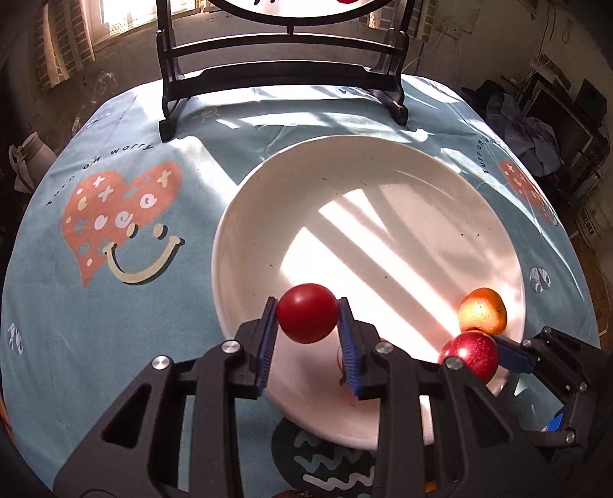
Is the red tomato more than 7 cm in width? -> no
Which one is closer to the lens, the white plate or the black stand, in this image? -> the white plate
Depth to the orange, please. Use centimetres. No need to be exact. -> 12 cm
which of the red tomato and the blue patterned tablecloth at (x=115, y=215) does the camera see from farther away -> the blue patterned tablecloth
